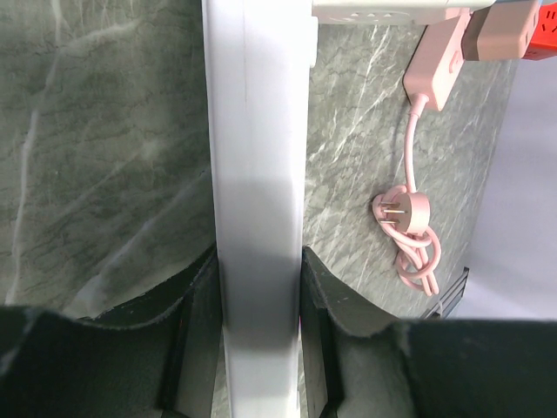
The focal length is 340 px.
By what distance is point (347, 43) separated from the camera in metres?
0.222

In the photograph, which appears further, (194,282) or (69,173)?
(69,173)

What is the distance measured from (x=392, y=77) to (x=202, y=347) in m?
0.262

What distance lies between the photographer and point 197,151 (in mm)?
161

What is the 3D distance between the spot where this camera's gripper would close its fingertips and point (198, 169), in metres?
0.052

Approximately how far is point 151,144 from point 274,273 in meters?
0.076

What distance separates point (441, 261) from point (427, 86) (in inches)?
14.47

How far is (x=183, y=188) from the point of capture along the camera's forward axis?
0.528ft

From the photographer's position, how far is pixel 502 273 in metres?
0.694

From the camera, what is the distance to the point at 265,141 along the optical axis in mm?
102

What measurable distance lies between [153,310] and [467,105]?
484 mm

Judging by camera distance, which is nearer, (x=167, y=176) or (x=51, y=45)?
(x=51, y=45)

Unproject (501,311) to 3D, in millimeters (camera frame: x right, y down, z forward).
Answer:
(477, 212, 715)

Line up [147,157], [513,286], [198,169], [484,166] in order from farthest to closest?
1. [513,286]
2. [484,166]
3. [198,169]
4. [147,157]

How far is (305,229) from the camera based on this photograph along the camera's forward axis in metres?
0.245

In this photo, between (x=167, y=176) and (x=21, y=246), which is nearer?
(x=21, y=246)

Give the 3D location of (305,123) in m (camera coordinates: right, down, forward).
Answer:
(0.009, -0.027, 0.105)

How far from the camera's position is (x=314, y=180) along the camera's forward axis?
0.774ft

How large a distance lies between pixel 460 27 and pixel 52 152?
1.033 feet

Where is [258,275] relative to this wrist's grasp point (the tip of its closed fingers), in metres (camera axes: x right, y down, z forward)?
(-0.001, 0.005, -0.031)

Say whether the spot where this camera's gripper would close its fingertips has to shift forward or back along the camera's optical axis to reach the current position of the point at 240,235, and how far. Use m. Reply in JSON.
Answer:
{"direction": "back", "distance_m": 0.036}

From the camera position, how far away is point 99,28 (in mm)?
118

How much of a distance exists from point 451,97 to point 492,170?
35.4 cm

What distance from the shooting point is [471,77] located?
0.422 metres

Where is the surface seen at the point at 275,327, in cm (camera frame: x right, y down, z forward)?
(-0.1, 4.3, 12.6)

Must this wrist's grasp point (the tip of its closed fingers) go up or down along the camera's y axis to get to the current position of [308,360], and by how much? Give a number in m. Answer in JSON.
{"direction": "down", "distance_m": 0.026}

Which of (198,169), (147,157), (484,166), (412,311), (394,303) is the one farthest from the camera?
(484,166)
